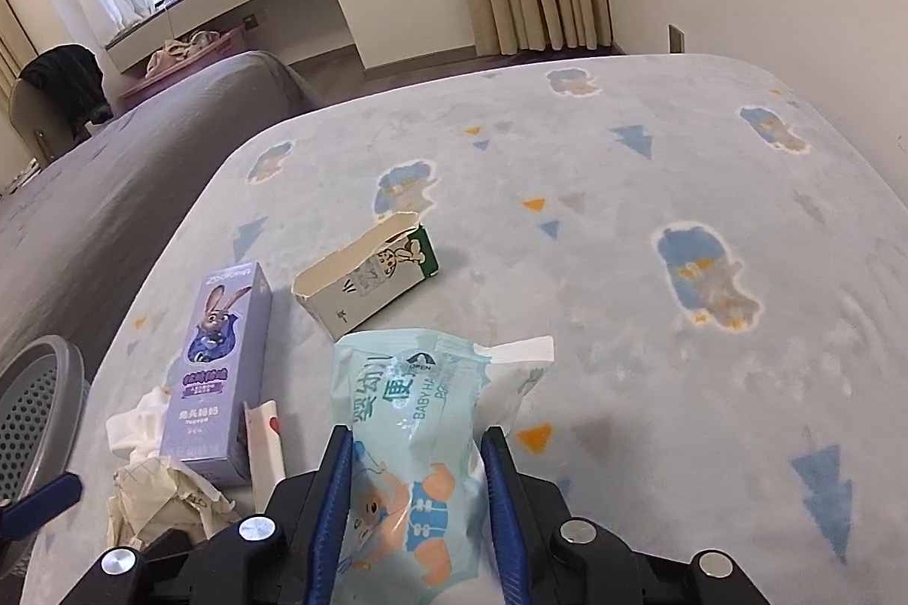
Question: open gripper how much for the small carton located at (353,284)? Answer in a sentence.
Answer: I'd put it at 42 millimetres.

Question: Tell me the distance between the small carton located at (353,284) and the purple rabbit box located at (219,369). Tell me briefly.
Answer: About 92 millimetres, straight-line.

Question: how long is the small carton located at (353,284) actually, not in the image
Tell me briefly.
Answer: About 83 millimetres.

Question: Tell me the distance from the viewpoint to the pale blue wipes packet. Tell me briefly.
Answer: About 88 millimetres.

